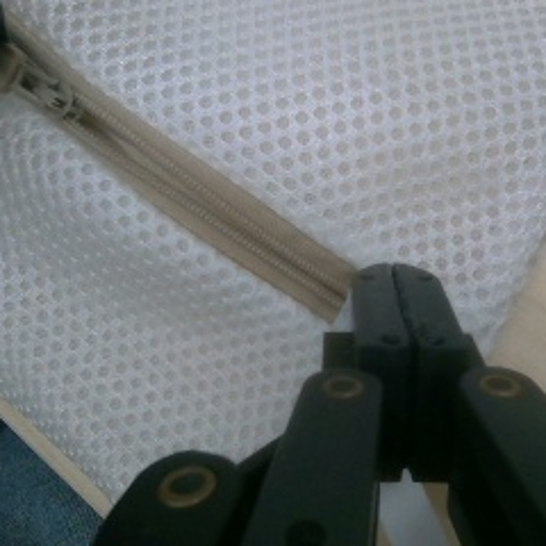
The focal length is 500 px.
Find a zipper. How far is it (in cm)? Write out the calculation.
Location: (187, 187)
Endpoints: (125, 179), (160, 132)
Size in pixels = √((160 − 125)² + (179 − 132)²) = 59 px
True size ≈ 1.4 cm
Distance from the camera = focal length × true size ÷ size in pixels = 500 × 1.4 ÷ 59 = 11.9 cm
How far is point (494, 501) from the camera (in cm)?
5.8
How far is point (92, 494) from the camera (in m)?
0.11
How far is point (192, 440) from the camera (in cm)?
9.9
